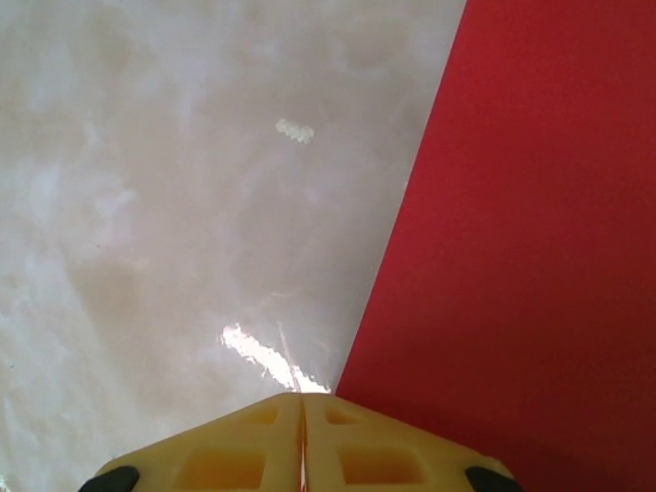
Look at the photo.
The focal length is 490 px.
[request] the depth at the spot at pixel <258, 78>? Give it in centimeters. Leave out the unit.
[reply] 10.7
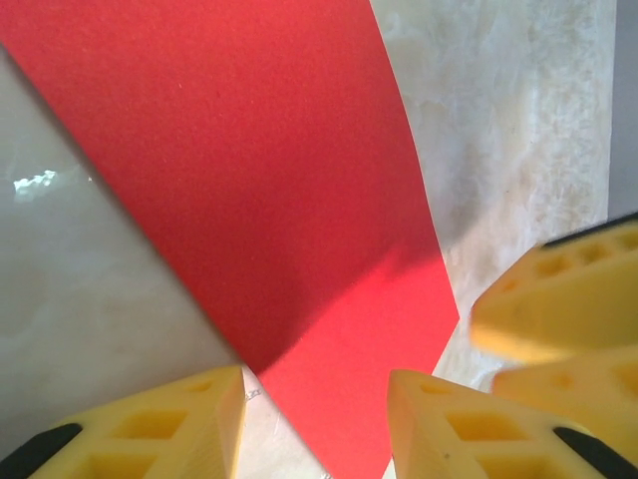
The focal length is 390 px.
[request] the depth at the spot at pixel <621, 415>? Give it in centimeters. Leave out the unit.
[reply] 6.2
